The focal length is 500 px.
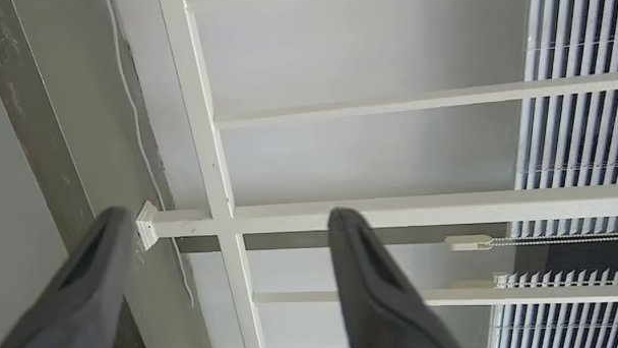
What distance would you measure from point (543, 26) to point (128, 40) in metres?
0.71

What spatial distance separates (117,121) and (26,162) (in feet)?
0.65

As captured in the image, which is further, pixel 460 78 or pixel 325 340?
pixel 325 340

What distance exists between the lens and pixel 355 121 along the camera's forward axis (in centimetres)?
105.1

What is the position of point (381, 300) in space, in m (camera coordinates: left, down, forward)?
(-0.011, 0.019, 0.078)

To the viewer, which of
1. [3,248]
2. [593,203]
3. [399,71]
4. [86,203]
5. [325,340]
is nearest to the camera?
[3,248]

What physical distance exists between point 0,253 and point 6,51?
10.58 inches

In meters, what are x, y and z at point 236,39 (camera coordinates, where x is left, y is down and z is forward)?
(0.142, -0.263, 0.970)

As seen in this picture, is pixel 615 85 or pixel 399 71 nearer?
pixel 615 85

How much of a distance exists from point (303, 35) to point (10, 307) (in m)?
0.69

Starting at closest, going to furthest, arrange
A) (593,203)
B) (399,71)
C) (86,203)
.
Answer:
(86,203), (593,203), (399,71)

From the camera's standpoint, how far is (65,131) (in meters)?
0.66

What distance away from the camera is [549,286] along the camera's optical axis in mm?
1044

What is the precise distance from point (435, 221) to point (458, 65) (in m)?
0.32

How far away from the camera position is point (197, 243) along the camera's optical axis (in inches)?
44.00

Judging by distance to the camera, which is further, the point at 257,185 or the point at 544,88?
the point at 257,185

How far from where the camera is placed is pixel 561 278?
3.440 ft

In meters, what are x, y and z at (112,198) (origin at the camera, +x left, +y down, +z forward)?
(0.325, 0.040, 0.784)

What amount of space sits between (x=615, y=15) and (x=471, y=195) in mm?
320

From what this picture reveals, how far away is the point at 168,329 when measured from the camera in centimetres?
99.2

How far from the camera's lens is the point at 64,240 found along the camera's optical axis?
2.431ft

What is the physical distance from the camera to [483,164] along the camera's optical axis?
1.11 m

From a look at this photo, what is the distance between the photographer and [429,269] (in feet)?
3.74
